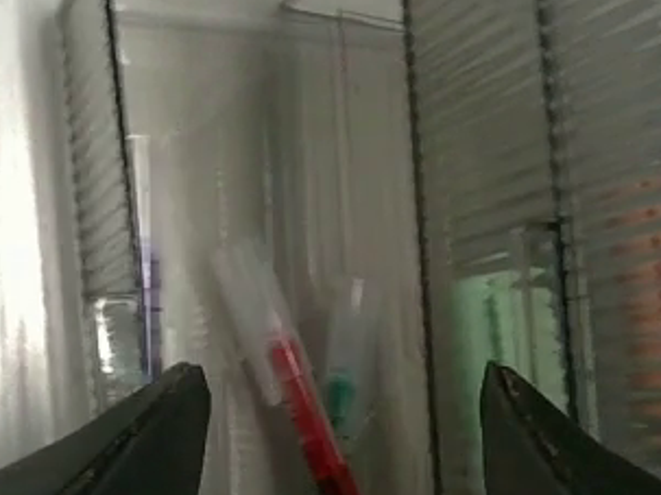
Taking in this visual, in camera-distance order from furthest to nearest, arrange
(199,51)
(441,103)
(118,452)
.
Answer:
1. (199,51)
2. (441,103)
3. (118,452)

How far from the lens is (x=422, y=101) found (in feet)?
0.674

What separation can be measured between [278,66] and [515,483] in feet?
0.567

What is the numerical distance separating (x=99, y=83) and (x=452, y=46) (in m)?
0.079

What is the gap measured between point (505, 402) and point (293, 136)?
149 millimetres

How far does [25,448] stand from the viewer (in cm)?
21.2

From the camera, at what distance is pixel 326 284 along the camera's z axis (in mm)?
255

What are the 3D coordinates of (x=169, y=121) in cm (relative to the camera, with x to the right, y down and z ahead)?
(-4.5, -3.5, 24.4)

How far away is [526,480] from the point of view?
0.358 feet

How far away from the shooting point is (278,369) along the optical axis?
0.798ft

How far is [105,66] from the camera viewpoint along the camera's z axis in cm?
18.4

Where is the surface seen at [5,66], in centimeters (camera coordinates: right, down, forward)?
(-8.4, -4.7, 22.7)

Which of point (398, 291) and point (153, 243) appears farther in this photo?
point (398, 291)

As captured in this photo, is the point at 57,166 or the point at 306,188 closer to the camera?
the point at 57,166

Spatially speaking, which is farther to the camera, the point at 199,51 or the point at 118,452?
the point at 199,51

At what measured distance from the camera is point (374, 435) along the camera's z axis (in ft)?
0.824

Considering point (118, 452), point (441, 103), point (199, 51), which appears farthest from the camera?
point (199, 51)

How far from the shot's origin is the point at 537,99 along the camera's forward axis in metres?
0.163

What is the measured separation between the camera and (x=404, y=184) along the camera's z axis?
0.893 feet

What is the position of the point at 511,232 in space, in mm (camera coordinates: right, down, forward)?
(36, -3, 171)

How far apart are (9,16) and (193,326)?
9.4cm

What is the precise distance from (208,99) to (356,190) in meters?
0.052

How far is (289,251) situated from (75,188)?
2.45 inches
